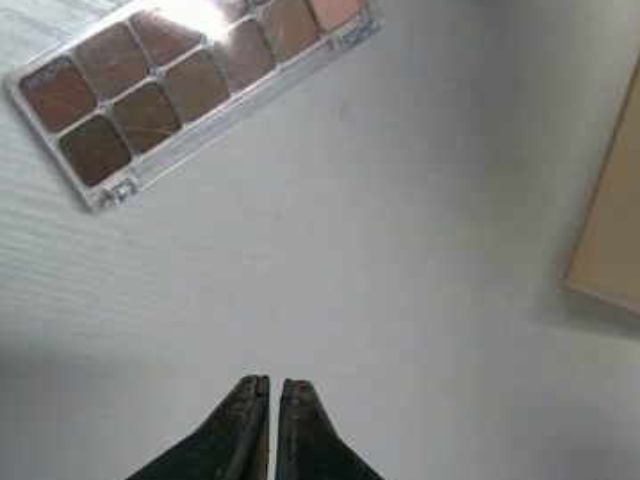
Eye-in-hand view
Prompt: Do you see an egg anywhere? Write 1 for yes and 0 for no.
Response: 0

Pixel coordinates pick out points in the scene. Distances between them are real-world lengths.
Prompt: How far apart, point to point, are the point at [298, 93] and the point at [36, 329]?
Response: approximately 130 mm

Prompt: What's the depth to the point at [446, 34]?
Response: approximately 300 mm

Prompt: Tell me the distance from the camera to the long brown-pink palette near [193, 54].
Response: approximately 246 mm

